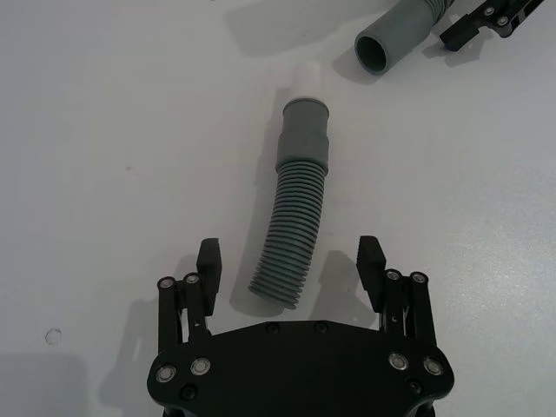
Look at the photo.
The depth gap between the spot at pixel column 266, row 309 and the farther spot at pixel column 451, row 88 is 6.6 centimetres.
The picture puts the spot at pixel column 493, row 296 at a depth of 16.5 centimetres.
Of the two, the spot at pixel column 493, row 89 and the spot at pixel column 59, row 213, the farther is the spot at pixel column 493, row 89.
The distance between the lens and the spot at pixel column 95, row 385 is 12.8 centimetres.
